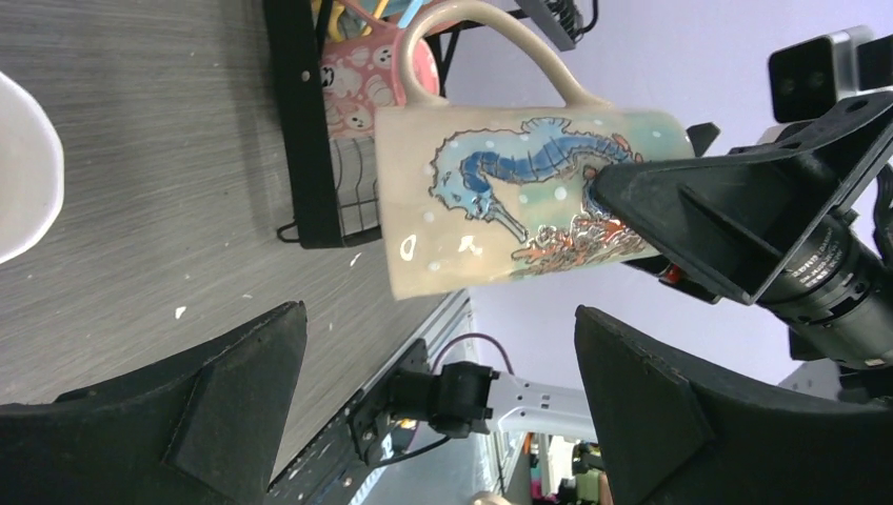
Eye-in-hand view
The side offset from the fingertips to the dish rack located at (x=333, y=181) works out to 9.6 cm left.
Compared with the jaws, the pink mug is off to the left.
Along the tool axis, the dish rack sits beyond the tool tip by 22.2 cm.
